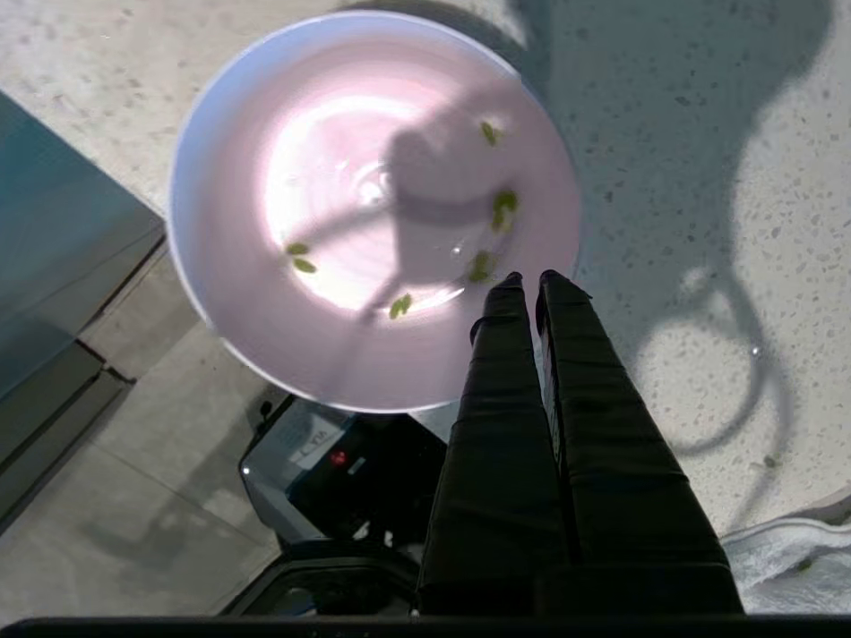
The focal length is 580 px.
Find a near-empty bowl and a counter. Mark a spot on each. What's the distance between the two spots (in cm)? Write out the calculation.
Near-empty bowl: pixel (331, 334), depth ≈ 20.8 cm
Counter: pixel (815, 128), depth ≈ 21.4 cm
Offset across the image ≈ 19.5 cm
Depth offset = 21.4 − 20.8 = 0.6 cm
Distance = √(offset across the image² + depth offset²) = √(19.5² + 0.6²) = 19.5 cm
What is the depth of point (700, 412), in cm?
26.0
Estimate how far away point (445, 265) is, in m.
0.219
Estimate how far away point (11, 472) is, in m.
0.856
